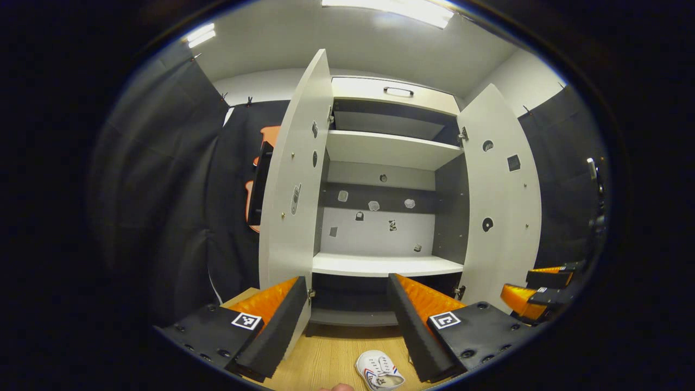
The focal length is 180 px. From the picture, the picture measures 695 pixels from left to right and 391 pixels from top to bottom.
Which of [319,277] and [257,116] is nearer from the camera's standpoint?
[319,277]

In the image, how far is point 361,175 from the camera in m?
0.750

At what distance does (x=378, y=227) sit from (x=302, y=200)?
18.80 inches

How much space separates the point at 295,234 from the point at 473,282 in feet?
1.639

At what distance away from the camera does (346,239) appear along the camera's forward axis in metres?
0.715

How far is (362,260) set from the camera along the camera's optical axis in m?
0.591

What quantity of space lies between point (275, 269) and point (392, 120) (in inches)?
28.90

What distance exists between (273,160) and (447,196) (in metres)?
0.649

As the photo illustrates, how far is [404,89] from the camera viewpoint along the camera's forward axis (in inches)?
21.50

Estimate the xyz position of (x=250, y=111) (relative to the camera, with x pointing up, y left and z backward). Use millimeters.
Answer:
(734, 710, -973)

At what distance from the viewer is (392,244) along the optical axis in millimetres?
712

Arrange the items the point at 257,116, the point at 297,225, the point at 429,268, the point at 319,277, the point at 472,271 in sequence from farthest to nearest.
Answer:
the point at 257,116 > the point at 319,277 > the point at 429,268 > the point at 472,271 > the point at 297,225

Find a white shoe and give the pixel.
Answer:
(380, 372)

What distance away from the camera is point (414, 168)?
2.452 ft

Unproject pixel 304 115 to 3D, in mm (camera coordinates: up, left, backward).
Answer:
(166, 76, -266)

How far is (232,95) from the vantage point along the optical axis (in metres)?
1.005

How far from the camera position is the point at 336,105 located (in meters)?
0.598

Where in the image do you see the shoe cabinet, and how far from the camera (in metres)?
(385, 265), 0.514 metres

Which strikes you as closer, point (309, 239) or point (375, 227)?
point (309, 239)
